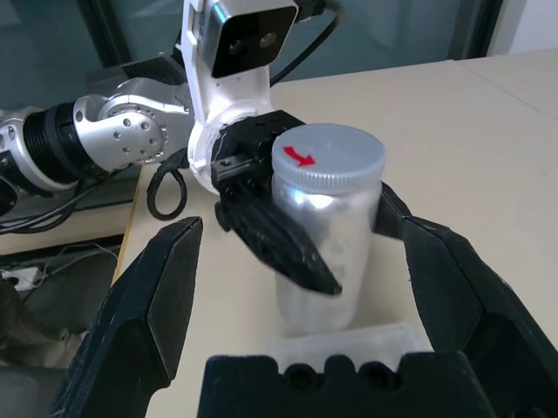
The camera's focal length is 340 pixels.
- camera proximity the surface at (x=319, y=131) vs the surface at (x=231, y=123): surface at (x=319, y=131)
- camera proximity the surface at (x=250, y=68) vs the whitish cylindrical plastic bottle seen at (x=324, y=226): whitish cylindrical plastic bottle seen at (x=324, y=226)
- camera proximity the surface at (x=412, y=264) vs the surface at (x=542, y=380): surface at (x=542, y=380)
